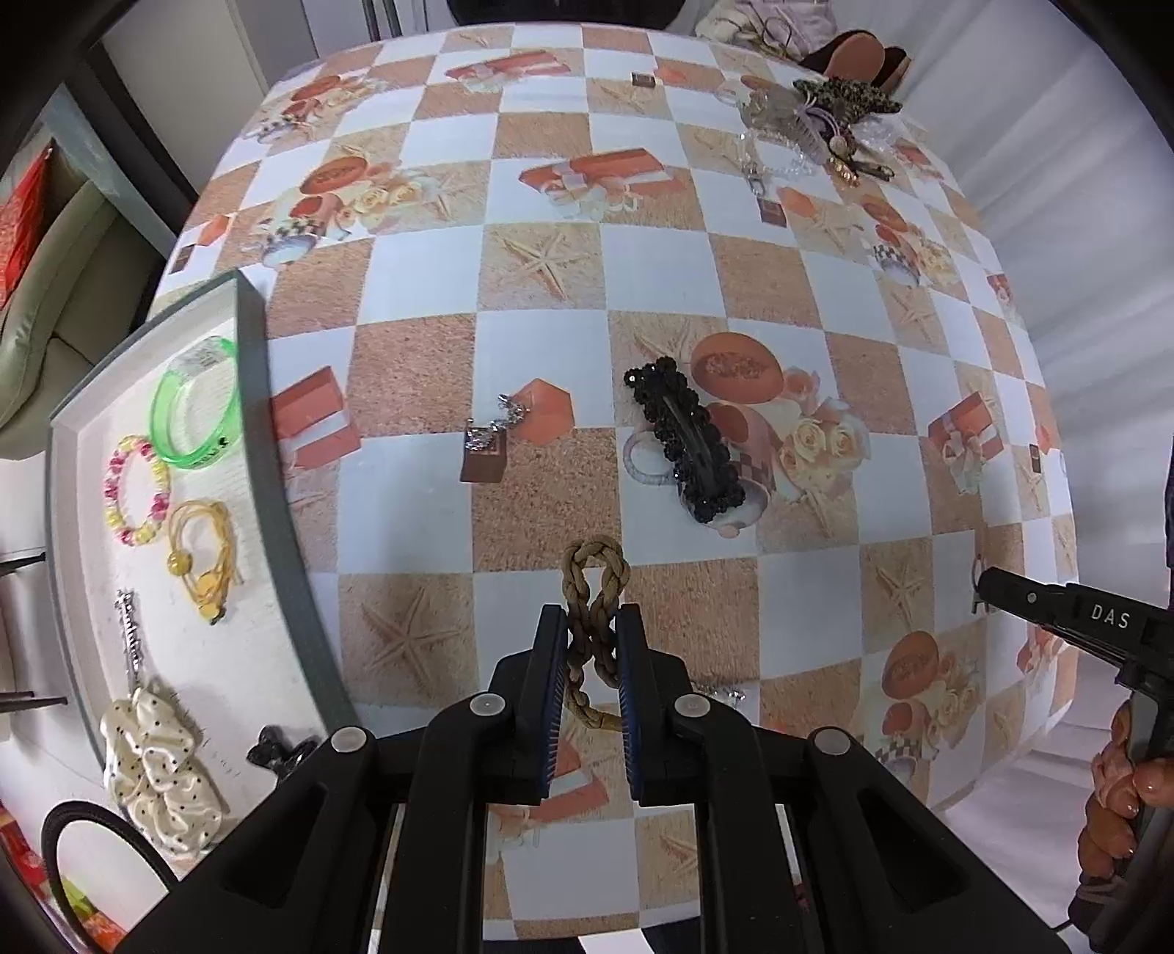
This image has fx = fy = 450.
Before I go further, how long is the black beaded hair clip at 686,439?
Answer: 80 mm.
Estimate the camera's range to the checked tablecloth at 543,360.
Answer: 215 mm.
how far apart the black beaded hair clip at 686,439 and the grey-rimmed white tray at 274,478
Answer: 201 mm.
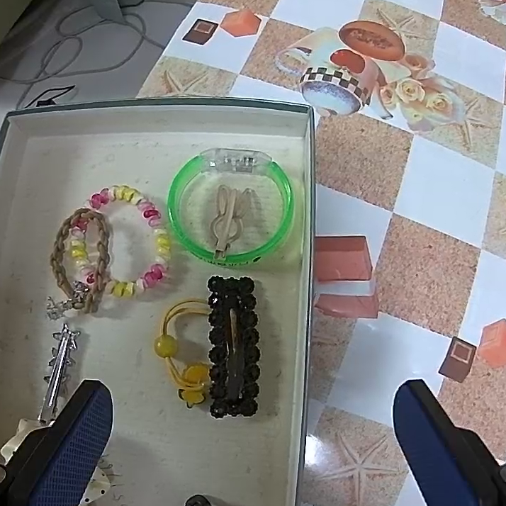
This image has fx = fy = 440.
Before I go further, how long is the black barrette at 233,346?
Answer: 80 mm.
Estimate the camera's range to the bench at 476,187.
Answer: 278 mm.
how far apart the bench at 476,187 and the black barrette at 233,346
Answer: 202 mm.
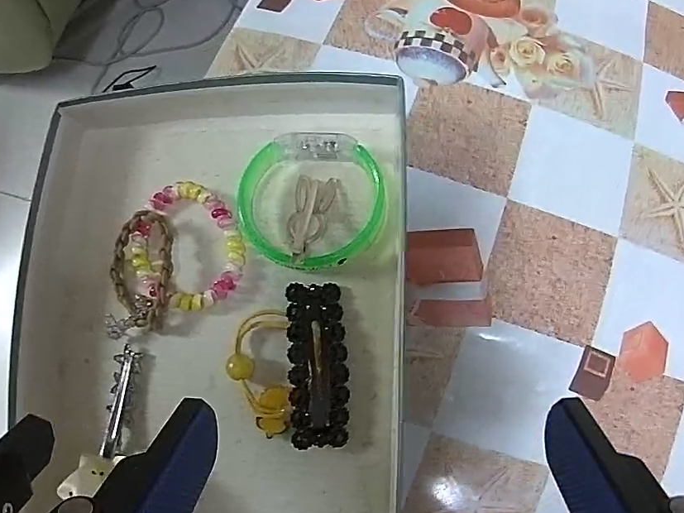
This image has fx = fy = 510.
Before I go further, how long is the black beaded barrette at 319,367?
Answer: 82 mm.
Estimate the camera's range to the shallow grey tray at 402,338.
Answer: 224 mm.
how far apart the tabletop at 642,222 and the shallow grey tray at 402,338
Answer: 159 mm.
